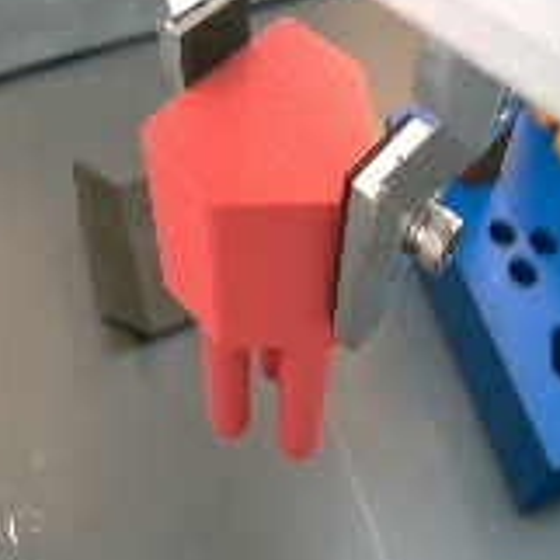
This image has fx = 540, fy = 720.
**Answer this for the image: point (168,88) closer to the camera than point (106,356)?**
no

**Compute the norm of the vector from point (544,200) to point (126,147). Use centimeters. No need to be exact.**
approximately 34 centimeters

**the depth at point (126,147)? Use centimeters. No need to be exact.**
approximately 48 centimeters

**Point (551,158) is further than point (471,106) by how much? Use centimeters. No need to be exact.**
approximately 31 centimeters

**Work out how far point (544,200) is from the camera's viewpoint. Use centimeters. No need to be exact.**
approximately 38 centimeters

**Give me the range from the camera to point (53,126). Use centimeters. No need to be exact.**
approximately 50 centimeters

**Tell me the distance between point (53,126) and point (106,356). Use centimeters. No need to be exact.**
approximately 20 centimeters

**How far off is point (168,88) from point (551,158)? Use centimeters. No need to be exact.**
approximately 33 centimeters

